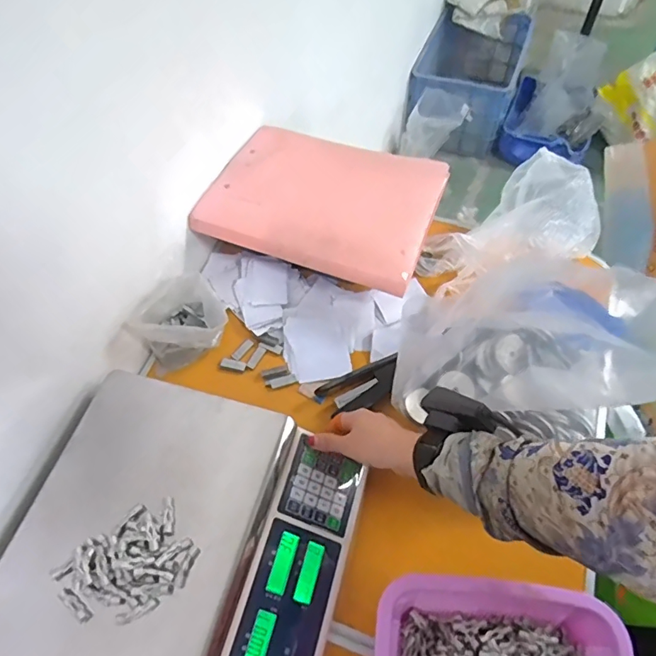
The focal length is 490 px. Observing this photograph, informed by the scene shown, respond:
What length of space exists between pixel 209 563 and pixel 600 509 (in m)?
0.338

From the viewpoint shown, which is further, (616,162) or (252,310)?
(616,162)

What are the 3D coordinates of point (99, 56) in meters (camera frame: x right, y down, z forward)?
(-0.651, -0.775, 1.396)

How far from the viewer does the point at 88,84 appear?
1.387 m

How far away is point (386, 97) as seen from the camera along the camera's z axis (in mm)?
1811

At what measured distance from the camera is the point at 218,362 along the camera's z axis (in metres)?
0.676

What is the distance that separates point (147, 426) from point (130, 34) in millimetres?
1369

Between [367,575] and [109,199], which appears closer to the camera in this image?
[367,575]

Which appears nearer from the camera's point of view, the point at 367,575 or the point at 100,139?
the point at 367,575

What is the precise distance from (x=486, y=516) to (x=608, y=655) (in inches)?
7.21

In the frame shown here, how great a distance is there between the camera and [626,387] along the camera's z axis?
0.723m

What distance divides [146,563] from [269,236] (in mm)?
409

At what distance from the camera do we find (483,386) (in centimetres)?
55.4

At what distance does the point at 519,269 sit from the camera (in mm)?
674

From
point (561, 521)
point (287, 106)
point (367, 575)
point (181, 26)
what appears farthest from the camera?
point (287, 106)

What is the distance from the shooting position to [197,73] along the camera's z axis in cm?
153.8

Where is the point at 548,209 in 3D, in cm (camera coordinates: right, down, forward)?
(29.6, -15.8, 65.5)

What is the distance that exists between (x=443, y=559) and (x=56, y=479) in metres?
0.428

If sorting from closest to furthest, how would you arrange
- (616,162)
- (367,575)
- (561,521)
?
(561,521) → (367,575) → (616,162)

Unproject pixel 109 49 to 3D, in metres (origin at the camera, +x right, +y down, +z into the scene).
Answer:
(-0.627, -0.801, 1.406)

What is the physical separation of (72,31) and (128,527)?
4.690 ft

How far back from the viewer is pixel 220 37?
5.031 feet

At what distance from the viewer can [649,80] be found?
170.5 centimetres
